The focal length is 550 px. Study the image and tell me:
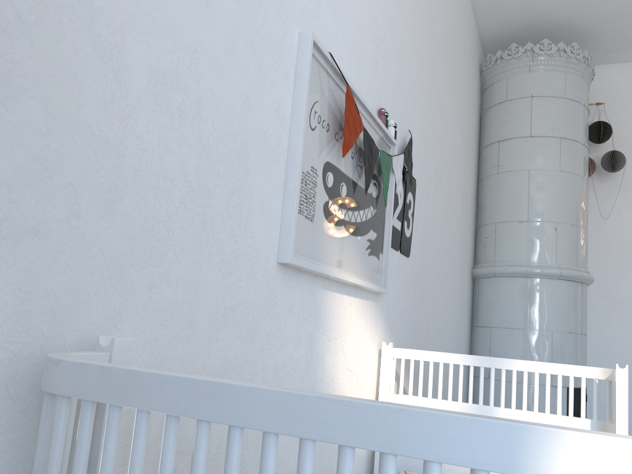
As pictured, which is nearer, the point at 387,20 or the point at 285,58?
the point at 285,58

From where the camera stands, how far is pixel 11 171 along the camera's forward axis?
551mm

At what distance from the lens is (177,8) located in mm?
786

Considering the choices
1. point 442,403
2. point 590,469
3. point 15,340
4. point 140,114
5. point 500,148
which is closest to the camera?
point 590,469

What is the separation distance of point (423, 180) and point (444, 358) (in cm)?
83

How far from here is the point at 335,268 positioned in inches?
51.5

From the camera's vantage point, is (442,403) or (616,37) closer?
(442,403)

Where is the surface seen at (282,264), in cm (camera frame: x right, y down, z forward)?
(-7, 5, 110)

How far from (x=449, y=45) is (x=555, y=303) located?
165 centimetres

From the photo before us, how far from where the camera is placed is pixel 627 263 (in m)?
3.73

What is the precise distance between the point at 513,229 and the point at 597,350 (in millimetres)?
1096

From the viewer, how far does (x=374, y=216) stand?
1.58m

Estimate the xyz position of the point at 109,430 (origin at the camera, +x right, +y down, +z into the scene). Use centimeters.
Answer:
(-18, 16, 47)

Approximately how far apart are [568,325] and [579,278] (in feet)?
0.97

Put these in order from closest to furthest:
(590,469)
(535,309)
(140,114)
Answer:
1. (590,469)
2. (140,114)
3. (535,309)

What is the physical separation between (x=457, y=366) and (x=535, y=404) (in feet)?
5.20

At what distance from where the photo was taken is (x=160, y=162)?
0.76 meters

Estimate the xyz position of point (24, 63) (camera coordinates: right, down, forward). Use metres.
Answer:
(-0.30, -0.18, 0.56)

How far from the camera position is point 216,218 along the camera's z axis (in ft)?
2.91

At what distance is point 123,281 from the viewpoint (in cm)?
70

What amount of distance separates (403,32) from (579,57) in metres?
2.15

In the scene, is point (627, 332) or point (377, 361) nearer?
point (377, 361)

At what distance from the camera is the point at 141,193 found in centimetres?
72
